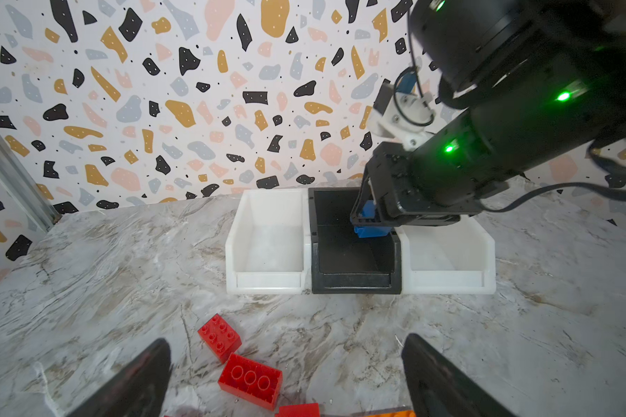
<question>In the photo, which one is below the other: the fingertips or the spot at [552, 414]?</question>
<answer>the spot at [552, 414]</answer>
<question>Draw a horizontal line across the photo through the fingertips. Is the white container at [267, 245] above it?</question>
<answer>yes</answer>
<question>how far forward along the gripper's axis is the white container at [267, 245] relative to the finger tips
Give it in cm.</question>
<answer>30.9</answer>
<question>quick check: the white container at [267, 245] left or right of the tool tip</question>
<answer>left</answer>
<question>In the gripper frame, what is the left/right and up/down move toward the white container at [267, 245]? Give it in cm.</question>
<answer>left by 2.8, down by 15.0</answer>
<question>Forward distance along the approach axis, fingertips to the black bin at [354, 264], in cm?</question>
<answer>25.5</answer>
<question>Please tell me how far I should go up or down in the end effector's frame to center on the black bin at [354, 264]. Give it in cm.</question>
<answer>down by 15.2</answer>
